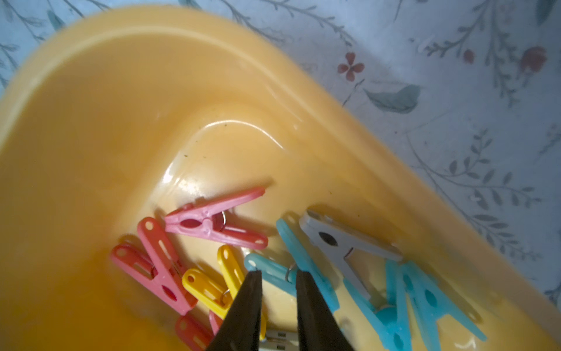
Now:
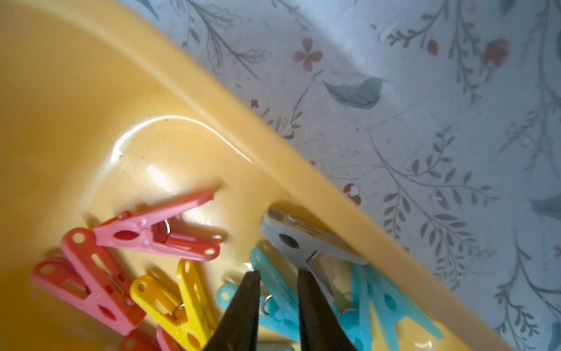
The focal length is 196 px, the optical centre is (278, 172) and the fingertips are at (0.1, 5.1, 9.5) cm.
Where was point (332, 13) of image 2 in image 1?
[373, 30]
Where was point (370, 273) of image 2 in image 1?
[409, 268]
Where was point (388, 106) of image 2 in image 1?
[426, 110]
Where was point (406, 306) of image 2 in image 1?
[446, 303]
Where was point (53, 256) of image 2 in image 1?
[125, 242]
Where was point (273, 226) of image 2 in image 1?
[313, 224]
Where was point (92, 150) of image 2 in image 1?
[164, 151]
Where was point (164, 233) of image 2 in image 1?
[221, 223]
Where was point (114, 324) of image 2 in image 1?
[175, 304]
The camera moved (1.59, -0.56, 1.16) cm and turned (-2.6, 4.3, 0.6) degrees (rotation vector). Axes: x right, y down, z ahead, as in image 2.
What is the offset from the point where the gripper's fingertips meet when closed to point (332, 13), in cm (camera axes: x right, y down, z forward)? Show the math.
In image 1: (373, 30)
Lens distortion: small
Corrected for the turn = (373, 30) rotated by (2.6, -4.3, -0.6) degrees = (357, 20)
Shift in x = 357 - 332 = 25 px
Pixels from centre = 357 - 278 = 79 px
Depth = (focal length · move right - pixels from centre · move ahead) / shift = (196 · 1.59 - 79 · 1.16) / 25 = (311.64 - 91.64) / 25 = 220 / 25 = 8.8 cm
Right of the camera ≈ 2.4 cm
Down from the camera ≈ -6.6 cm
From the fingertips = (right, down, depth) - fingertips = (2.4, -6.6, 8.8) - (0.1, 5.1, 9.5) = (2.3, -11.7, -0.7) cm
If I closed now, would that point be between the fingertips? no
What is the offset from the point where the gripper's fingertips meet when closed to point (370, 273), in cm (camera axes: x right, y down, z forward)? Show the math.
In image 1: (409, 268)
Lens distortion: small
Corrected for the turn = (409, 268) rotated by (2.6, -4.3, -0.6) degrees = (387, 252)
Shift in y = 252 - 273 = -21 px
Pixels from centre = 252 - 172 = 80 px
Depth = (focal length · move down - pixels from centre · move ahead) / shift = (196 · (-0.56) - 80 · 1.16) / (-21) = (-109.76 - 92.8) / (-21) = -202.56 / (-21) = 9.6 cm
Right of the camera ≈ 4.6 cm
Down from the camera ≈ 4.7 cm
From the fingertips = (right, down, depth) - fingertips = (4.6, 4.7, 9.6) - (0.1, 5.1, 9.5) = (4.5, -0.4, 0.1) cm
If I closed now, would that point be between the fingertips? maybe
